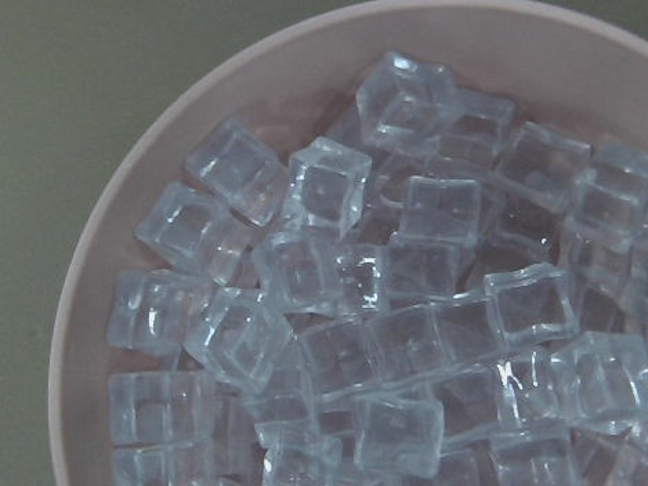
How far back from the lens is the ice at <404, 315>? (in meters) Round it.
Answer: 0.21 m
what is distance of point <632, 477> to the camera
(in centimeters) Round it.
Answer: 19 cm
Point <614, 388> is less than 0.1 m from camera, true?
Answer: No
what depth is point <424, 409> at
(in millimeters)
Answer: 200 mm
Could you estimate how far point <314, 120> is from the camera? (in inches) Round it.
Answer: 8 in
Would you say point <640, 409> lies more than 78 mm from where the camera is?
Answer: Yes
